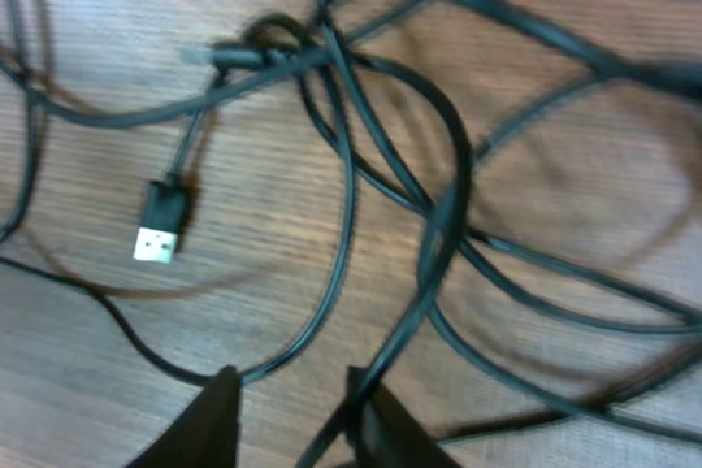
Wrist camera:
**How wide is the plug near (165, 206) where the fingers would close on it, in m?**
0.014 m

